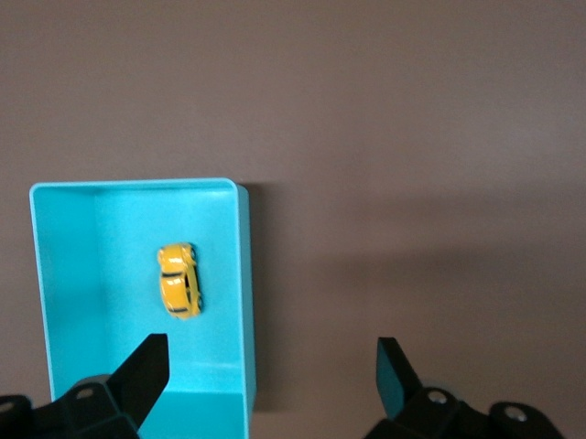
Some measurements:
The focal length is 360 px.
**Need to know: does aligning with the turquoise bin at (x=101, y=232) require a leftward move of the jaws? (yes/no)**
yes

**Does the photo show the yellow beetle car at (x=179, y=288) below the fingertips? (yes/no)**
no

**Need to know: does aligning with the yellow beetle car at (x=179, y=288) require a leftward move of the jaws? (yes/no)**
yes

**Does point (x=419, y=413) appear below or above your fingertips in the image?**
below

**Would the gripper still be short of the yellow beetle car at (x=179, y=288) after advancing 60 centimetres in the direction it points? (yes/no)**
no

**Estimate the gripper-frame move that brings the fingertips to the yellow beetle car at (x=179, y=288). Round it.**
left: 14 centimetres, then down: 5 centimetres, then forward: 30 centimetres

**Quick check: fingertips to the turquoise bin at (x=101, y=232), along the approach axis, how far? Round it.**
about 34 centimetres

